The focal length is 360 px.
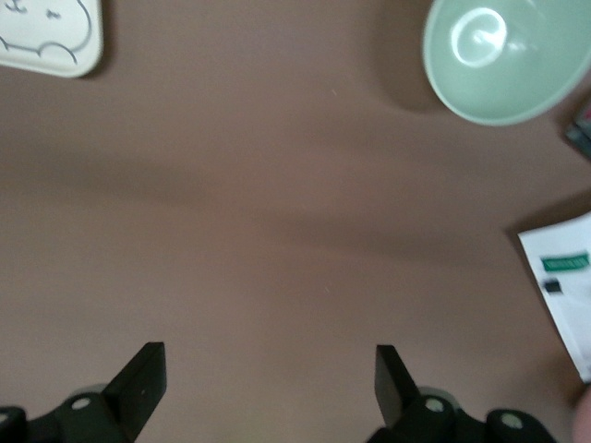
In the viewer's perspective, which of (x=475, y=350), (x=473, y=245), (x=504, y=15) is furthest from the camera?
(x=475, y=350)

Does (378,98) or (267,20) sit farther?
(378,98)

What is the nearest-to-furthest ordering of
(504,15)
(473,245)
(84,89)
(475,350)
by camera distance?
(504,15)
(84,89)
(473,245)
(475,350)

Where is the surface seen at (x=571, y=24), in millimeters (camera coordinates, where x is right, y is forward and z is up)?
(197, 256, 143)

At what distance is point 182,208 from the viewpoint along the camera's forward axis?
1.192ft

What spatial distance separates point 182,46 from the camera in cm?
29.7

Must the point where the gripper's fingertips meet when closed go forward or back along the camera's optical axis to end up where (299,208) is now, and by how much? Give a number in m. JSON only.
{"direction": "forward", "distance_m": 0.197}

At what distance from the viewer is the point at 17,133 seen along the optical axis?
332mm

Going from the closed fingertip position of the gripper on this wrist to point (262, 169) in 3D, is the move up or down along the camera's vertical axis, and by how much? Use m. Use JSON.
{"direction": "up", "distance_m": 0.111}

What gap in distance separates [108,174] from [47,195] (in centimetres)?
7.2

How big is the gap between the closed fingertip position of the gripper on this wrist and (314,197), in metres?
0.211

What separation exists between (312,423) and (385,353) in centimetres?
44.3

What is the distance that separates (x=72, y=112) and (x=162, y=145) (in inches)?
3.29

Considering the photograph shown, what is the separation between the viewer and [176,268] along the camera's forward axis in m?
0.396

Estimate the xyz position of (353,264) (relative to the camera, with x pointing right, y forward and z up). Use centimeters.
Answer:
(6.0, 38.9, -4.5)

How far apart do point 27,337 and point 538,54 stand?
619mm

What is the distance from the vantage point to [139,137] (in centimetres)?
33.2

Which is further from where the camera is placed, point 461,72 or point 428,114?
point 428,114

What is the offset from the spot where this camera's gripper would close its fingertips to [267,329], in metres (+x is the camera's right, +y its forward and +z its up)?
(-0.026, 0.268, -0.069)

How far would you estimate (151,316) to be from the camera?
42.7 centimetres

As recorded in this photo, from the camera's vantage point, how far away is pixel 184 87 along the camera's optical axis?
1.021 ft

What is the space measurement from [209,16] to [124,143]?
0.456ft

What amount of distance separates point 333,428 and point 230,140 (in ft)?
1.421

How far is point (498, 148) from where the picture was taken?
0.330 m

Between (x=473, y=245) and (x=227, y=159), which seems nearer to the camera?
(x=227, y=159)

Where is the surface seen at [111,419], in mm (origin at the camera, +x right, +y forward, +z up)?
(-54, 102, -57)

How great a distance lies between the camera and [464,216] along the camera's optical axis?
0.361 meters
